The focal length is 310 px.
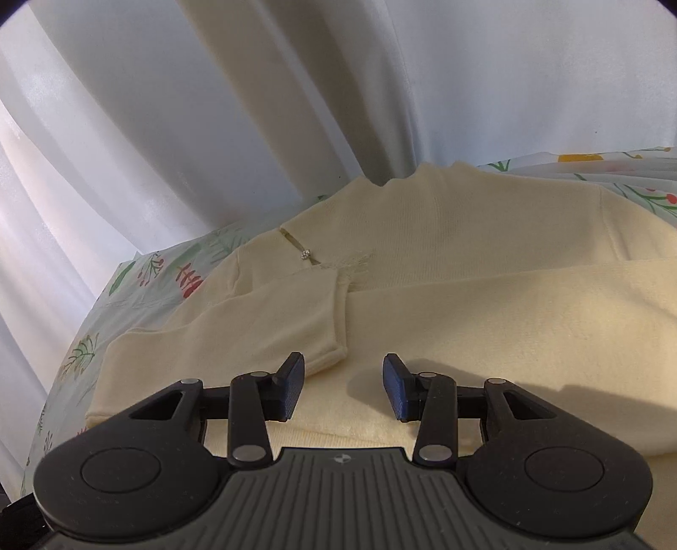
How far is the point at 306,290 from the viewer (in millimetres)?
220

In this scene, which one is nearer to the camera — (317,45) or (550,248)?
(550,248)

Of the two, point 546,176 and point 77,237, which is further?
point 77,237

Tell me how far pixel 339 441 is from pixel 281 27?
31.9cm

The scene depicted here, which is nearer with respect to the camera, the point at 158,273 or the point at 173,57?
the point at 173,57

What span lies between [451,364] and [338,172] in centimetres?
25.1

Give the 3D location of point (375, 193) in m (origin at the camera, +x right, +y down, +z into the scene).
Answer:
(0.030, -0.083, 0.273)

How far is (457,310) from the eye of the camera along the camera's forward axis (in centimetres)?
17.6

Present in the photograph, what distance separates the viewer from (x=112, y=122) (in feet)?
0.933

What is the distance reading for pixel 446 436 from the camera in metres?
0.062

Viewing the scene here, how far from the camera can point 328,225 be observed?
0.903ft

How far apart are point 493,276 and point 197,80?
314 mm

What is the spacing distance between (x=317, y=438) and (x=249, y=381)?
0.304ft

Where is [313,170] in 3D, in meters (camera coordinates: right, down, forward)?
(-0.030, -0.126, 0.328)

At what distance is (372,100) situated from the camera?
266mm

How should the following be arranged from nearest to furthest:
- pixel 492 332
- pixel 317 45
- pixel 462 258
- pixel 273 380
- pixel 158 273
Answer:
1. pixel 273 380
2. pixel 492 332
3. pixel 462 258
4. pixel 317 45
5. pixel 158 273

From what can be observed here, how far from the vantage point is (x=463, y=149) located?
288 millimetres

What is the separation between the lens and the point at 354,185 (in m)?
0.289

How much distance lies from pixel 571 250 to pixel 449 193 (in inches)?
4.22

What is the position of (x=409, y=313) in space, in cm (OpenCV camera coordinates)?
(4.1, 1.7, 19.0)

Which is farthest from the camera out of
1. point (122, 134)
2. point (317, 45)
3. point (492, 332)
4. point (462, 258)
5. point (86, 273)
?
point (86, 273)

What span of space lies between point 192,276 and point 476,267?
1.014 ft

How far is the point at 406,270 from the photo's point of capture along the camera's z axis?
0.214 meters
